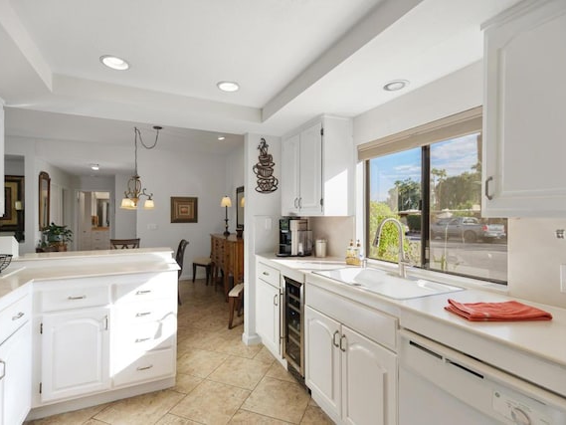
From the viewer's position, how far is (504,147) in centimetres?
127

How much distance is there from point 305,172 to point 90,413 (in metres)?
2.43

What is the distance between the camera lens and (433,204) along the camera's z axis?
6.84ft

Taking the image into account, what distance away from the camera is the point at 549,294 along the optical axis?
1.39 meters

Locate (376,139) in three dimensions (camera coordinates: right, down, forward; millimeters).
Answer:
(733, -573, 2408)

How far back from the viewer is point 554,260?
1.38m

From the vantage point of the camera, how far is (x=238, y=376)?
249cm

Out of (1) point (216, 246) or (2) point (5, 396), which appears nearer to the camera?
(2) point (5, 396)

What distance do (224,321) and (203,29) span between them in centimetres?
317

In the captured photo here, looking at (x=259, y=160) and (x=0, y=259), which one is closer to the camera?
(x=0, y=259)

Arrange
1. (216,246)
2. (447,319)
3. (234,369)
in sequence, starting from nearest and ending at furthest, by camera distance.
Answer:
(447,319) < (234,369) < (216,246)

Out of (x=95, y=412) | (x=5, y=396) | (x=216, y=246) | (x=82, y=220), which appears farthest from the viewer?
(x=82, y=220)

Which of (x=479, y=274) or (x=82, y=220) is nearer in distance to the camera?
(x=479, y=274)

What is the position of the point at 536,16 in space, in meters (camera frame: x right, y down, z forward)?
(0.96, -0.74, 1.18)

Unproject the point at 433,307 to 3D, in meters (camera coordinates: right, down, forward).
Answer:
(0.67, 0.42, 1.38)

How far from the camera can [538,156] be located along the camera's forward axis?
1162mm

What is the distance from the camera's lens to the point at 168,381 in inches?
91.4

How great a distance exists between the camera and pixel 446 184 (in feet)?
6.53

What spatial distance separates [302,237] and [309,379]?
1.25 metres

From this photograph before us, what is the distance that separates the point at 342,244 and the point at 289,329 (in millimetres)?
891

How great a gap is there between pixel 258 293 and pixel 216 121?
171 centimetres

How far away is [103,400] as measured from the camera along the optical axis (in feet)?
7.01

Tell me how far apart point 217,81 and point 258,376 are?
2350 mm
